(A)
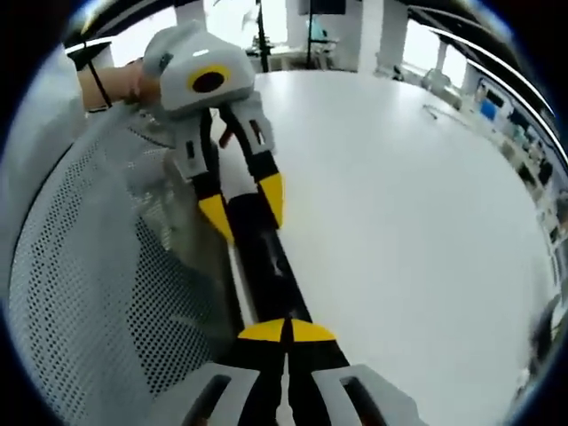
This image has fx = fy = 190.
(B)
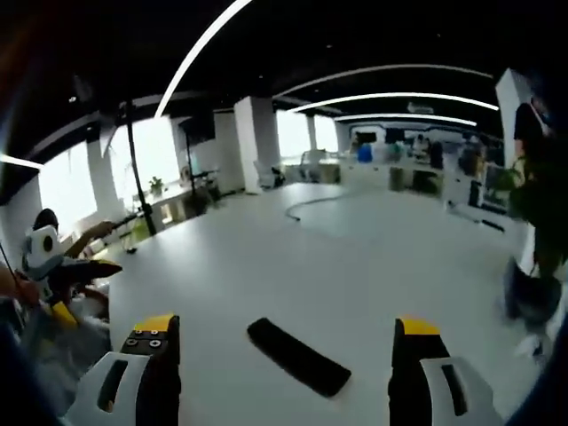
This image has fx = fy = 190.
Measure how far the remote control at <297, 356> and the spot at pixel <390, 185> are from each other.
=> 253 centimeters.
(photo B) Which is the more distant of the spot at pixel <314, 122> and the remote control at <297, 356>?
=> The spot at pixel <314, 122>.
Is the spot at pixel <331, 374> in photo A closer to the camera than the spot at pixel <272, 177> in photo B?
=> Yes.
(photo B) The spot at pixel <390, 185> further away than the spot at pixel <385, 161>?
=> No.
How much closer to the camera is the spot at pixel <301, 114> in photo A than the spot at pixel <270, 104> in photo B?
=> 305 centimeters.
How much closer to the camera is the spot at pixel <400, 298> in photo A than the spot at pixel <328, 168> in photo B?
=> 250 centimeters.
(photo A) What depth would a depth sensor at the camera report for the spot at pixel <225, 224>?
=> 16 centimeters.
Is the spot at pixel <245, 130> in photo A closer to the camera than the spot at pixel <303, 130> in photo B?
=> Yes.
